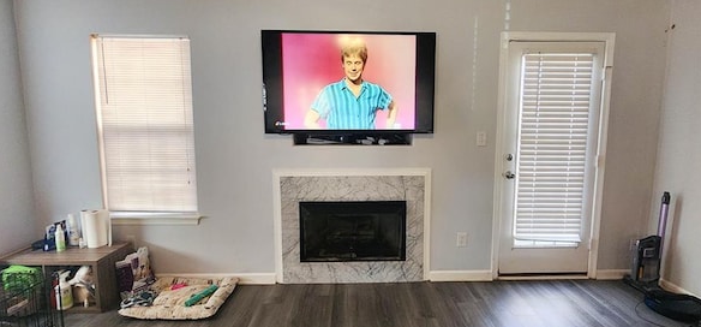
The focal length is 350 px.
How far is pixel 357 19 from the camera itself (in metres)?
2.69

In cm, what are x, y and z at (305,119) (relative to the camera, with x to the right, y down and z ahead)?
(-35, -34, 274)

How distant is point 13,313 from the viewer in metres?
2.30

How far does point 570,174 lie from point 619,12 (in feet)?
4.32

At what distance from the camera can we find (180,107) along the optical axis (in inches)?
110

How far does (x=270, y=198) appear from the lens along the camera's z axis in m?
2.88

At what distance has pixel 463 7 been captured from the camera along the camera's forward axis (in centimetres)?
269

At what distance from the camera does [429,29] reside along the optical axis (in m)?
2.70

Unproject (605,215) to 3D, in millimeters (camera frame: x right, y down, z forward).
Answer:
(2144, 438, 2911)

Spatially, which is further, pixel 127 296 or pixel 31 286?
pixel 127 296

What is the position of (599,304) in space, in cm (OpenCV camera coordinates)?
(183, 104, 256)

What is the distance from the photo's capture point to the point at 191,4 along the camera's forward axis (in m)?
2.67

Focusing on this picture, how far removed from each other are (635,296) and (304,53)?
315cm

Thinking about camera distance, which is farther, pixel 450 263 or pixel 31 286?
pixel 450 263

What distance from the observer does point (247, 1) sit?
2.67 m

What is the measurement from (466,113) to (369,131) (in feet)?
2.62

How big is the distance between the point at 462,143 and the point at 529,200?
74 cm

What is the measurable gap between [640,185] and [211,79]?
3.59 m

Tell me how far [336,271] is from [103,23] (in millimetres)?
2638

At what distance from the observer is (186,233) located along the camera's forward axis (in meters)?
2.92
